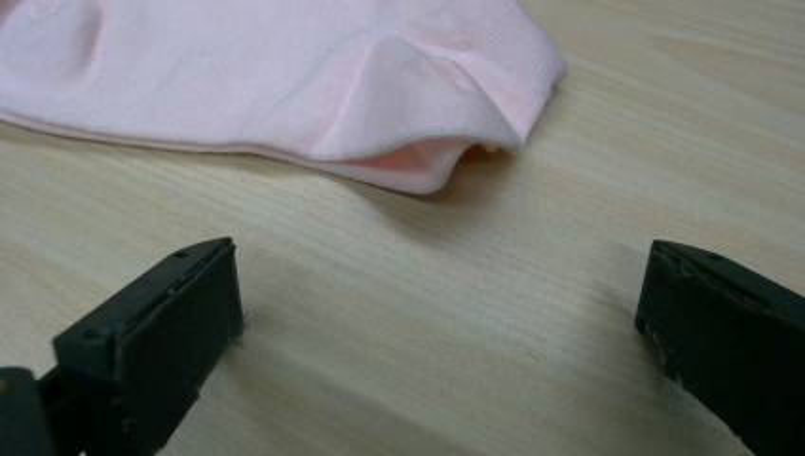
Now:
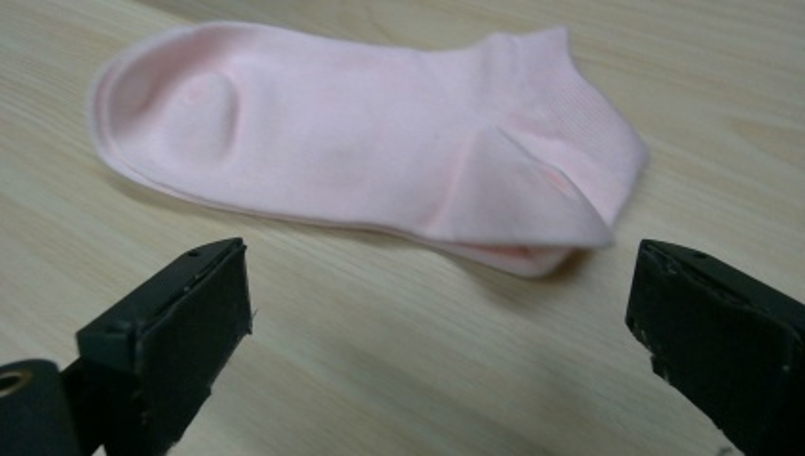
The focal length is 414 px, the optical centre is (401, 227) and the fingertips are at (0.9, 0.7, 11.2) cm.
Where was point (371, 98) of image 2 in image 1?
[257, 12]
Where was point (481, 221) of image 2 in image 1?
[369, 129]
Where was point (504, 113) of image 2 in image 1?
[405, 22]
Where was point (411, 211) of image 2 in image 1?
[295, 129]
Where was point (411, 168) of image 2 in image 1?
[298, 84]
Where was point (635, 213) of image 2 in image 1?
[552, 131]
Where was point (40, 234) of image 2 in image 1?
out of view
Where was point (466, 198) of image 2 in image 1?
[357, 110]
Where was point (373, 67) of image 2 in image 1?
out of view
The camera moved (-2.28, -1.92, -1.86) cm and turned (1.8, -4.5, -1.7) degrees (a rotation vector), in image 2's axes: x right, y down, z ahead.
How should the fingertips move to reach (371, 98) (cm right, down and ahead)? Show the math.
Match in image 1: (257, 12)
Lens distortion: small
Corrected for the turn = (257, 12) rotated by (-1.8, 4.5, 1.7) degrees = (300, 29)
Shift in x = 300 - 371 = -71 px
Pixels from centre = 300 - 401 = -101 px
Depth = (focal length * move right - pixels from centre * move ahead) / shift = (414 * (-2.28) - (-101) * (-1.86)) / (-71) = (-943.92 - 187.86) / (-71) = -1131.78 / (-71) = 15.9 cm
Right of the camera = (x - centre x) * depth / focal length = (371 - 401) * 15.9 / 414 = -1.2 cm
Down from the camera = (y - centre y) * depth / focal length = (98 - 227) * 15.9 / 414 = -5.0 cm
From the fingertips = (right, down, depth) - fingertips = (-1.2, -5.0, 15.9) - (0.9, 0.7, 11.2) = (-2.1, -5.7, 4.7) cm
Between the fingers? no
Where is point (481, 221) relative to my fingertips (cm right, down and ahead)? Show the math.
Match in image 1: (369, 129)
Lens distortion: small
Corrected for the turn = (369, 129) rotated by (-1.8, 4.5, 1.7) degrees = (404, 142)
Shift in y = 142 - 221 = -79 px
Pixels from centre = 142 - 227 = -85 px
Depth = (focal length * move down - pixels from centre * move ahead) / shift = (414 * (-1.92) - (-85) * (-1.86)) / (-79) = (-794.88 - 158.1) / (-79) = -952.98 / (-79) = 12.1 cm
Right of the camera = (x - centre x) * depth / focal length = (481 - 401) * 12.1 / 414 = 2.3 cm
Down from the camera = (y - centre y) * depth / focal length = (221 - 227) * 12.1 / 414 = -0.2 cm
From the fingertips = (right, down, depth) - fingertips = (2.3, -0.2, 12.1) - (0.9, 0.7, 11.2) = (1.4, -0.9, 0.9) cm
Between the fingers? maybe
